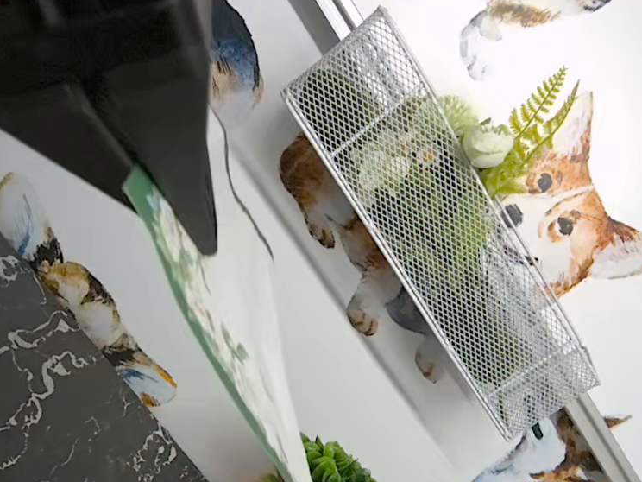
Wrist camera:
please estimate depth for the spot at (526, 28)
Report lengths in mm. Roughly 619 mm.
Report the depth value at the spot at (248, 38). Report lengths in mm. Roughly 628 mm.
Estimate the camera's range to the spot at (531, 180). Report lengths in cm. Roughly 65 cm.
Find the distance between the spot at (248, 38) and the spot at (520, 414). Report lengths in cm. Roughly 46 cm.
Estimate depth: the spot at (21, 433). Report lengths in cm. Roughly 47 cm.
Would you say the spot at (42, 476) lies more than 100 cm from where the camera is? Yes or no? No.
